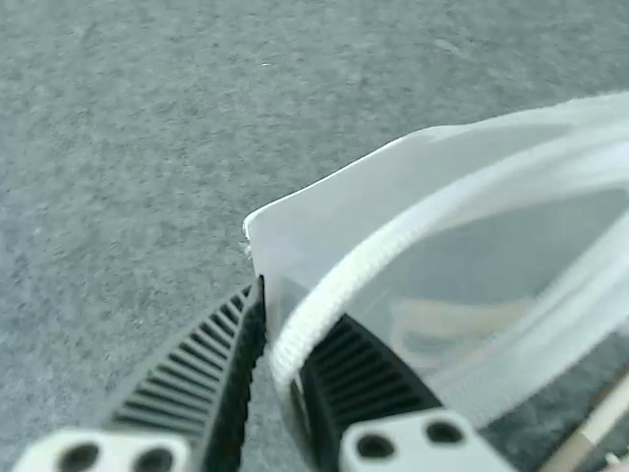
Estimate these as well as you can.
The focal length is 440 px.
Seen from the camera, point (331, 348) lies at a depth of 10.3 cm.
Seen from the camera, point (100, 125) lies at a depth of 32.7 cm.
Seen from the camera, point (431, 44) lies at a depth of 32.6 cm.
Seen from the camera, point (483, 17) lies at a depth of 33.4 cm.
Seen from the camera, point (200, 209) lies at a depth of 29.8 cm.
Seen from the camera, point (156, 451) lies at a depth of 7.1 cm.
